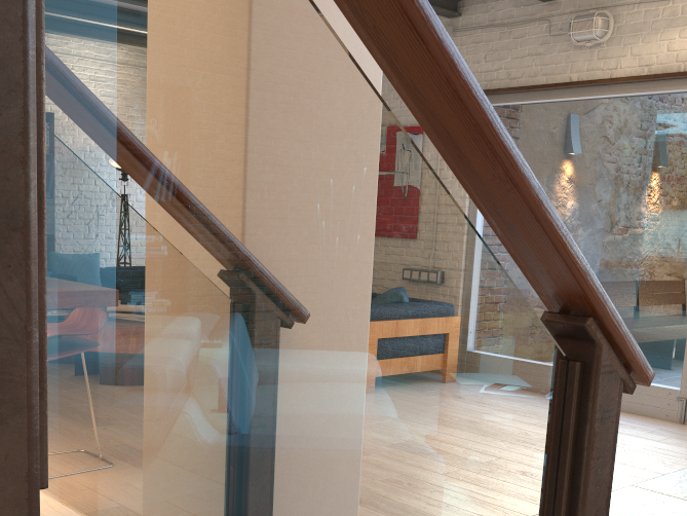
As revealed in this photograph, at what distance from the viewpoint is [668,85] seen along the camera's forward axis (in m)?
6.27

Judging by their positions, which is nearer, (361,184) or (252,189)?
(252,189)

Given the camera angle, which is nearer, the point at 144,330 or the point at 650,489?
the point at 144,330

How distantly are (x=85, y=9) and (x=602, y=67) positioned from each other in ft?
20.3

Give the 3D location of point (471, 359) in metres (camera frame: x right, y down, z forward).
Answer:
(0.18, 0.14, 1.26)

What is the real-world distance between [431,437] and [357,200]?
0.35 m

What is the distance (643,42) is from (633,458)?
2.91m

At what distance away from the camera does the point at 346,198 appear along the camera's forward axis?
3.51 feet

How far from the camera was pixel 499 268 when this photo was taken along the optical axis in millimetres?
1284

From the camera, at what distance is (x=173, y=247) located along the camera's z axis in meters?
0.91

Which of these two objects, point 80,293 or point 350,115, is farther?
point 350,115

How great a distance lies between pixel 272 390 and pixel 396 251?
25 cm

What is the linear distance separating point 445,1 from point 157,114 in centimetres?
688

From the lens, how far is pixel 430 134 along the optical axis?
4.06ft

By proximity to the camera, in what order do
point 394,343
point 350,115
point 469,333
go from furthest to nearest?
1. point 469,333
2. point 394,343
3. point 350,115

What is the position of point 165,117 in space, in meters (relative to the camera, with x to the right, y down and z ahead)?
(-0.17, -0.14, 0.90)

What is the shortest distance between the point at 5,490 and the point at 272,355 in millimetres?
344

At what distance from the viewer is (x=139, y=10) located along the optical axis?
871mm

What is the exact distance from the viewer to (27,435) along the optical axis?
2.52 feet

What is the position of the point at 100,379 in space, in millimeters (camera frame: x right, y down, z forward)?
(-237, 118, 858)

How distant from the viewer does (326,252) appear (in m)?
1.05

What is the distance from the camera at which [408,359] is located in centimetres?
117

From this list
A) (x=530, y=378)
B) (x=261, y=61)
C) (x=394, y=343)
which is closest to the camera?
(x=261, y=61)
